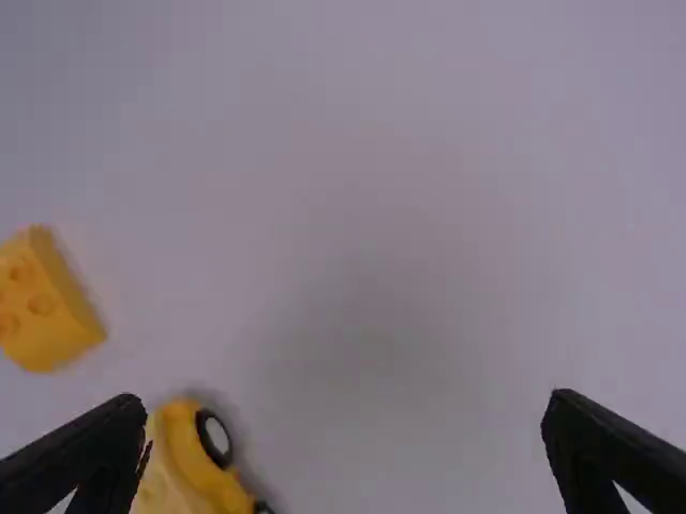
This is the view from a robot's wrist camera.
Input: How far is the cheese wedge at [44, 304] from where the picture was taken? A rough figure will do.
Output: 18 cm
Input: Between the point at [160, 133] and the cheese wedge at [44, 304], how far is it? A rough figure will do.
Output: 9 cm
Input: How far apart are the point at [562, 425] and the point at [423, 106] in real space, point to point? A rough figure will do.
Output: 16 cm
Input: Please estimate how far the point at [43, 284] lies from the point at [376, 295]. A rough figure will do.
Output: 15 cm
